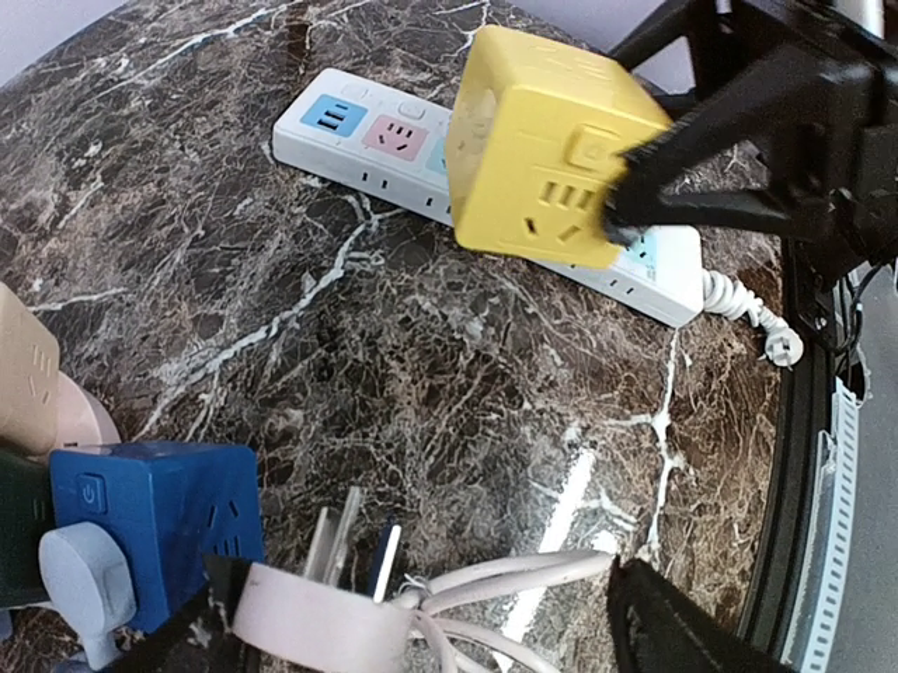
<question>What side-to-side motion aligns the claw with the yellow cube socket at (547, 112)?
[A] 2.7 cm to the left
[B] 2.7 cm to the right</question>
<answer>[B]</answer>
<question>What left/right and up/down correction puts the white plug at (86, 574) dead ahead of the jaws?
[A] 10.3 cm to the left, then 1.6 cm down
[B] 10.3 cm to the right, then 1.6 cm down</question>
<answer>[A]</answer>
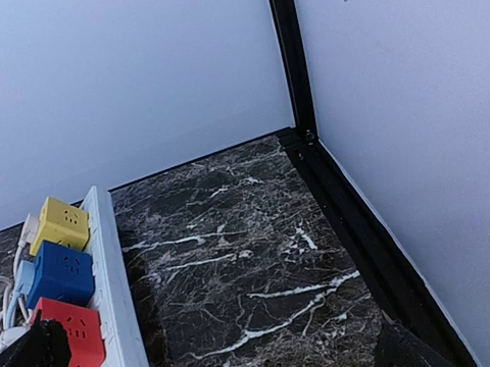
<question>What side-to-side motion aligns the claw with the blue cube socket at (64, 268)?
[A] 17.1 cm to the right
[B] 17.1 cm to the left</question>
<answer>[B]</answer>
